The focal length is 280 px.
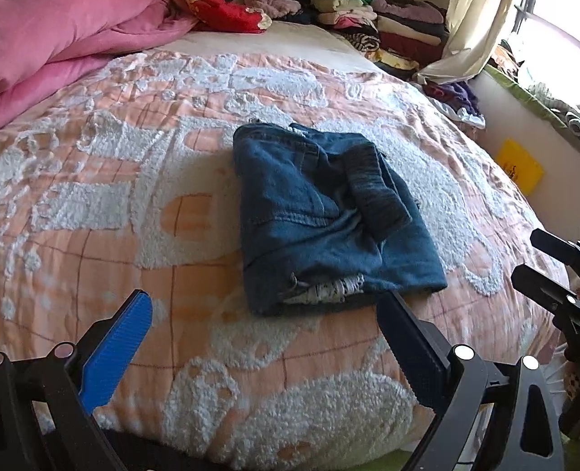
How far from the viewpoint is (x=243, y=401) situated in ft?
0.55

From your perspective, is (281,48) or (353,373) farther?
(281,48)

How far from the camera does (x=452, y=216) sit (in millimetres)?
323

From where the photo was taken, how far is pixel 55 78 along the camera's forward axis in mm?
343

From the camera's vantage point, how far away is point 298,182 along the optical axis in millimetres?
213

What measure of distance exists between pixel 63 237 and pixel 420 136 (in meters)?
0.57

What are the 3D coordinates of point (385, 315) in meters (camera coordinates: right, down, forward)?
(0.039, 0.033, 0.105)

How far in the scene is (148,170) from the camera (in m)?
0.26

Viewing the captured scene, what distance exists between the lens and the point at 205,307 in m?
0.19

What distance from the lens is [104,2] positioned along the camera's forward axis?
0.989ft

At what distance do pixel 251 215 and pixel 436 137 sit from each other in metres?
0.48

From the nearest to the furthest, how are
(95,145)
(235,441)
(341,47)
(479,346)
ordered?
(235,441) < (479,346) < (95,145) < (341,47)

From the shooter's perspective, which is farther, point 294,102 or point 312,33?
point 312,33

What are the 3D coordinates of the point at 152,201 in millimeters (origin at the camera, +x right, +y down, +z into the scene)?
(-126, -30, 234)

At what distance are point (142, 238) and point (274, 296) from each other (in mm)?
123

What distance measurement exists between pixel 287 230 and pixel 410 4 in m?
2.13

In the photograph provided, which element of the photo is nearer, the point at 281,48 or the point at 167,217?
the point at 167,217

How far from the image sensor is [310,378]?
0.18m

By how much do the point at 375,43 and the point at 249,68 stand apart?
4.311ft

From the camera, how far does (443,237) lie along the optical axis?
11.63 inches

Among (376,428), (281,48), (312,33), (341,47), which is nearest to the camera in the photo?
(376,428)

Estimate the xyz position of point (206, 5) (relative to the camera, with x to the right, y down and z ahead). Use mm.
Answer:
(-287, -851, 734)

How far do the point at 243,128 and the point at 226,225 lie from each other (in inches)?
3.87
